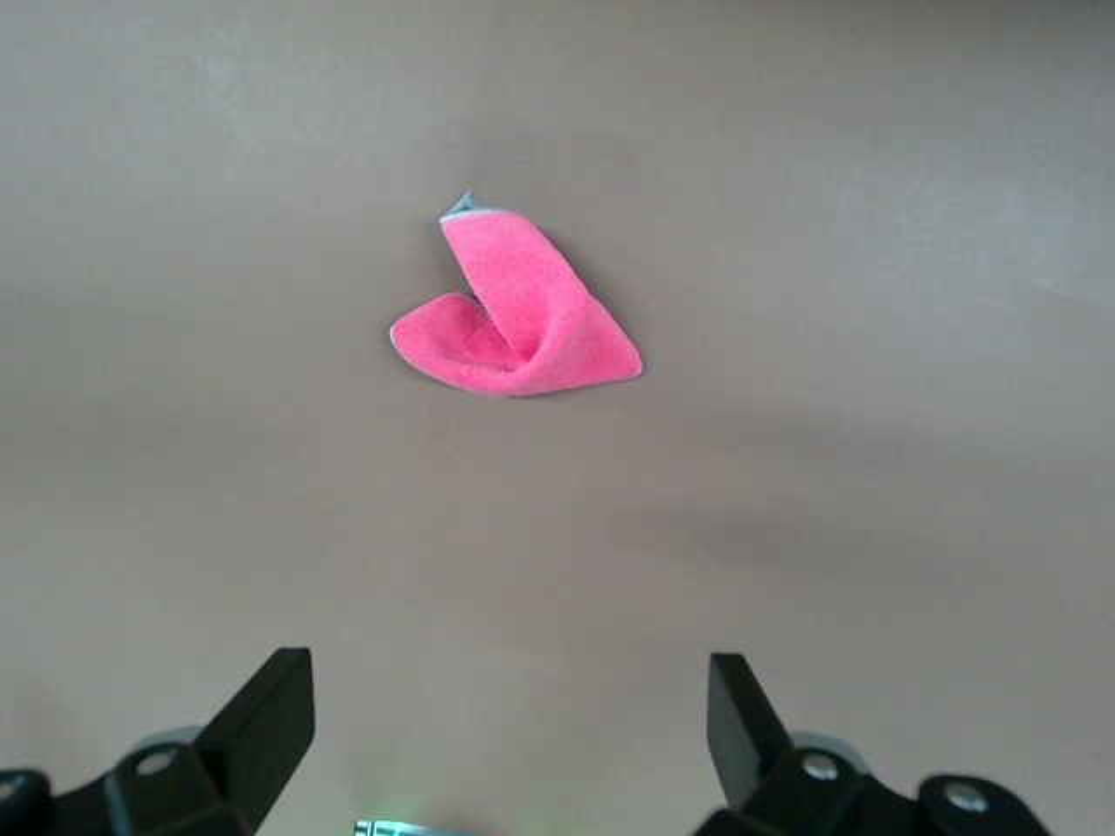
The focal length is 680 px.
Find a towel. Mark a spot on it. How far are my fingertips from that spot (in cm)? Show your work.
Where the fingertips would meet: pixel (517, 666), depth ≈ 16.4 cm
Towel: pixel (528, 331), depth ≈ 49.9 cm
Ahead = object depth - fingertip depth = 49.9 - 16.4 = 33.5 cm
Right of the fingertips ≈ -1.4 cm
Down from the fingertips ≈ -12.5 cm
Total distance = √(ahead² + right² + down²) = √(33.5² + (-1.4)² + (-12.5)²) = 35.8 cm
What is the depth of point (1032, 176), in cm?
52.3
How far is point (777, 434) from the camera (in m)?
0.573
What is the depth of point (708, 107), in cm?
50.8
